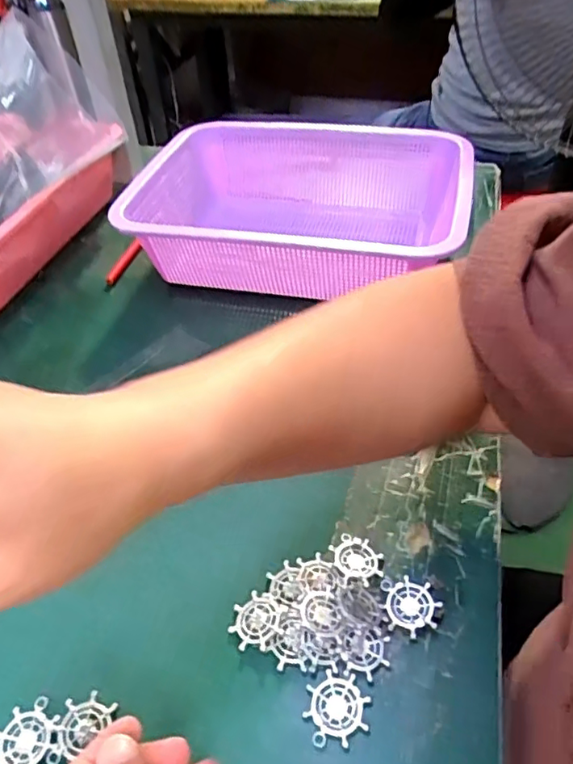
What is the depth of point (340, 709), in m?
0.273
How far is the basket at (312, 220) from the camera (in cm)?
53.8
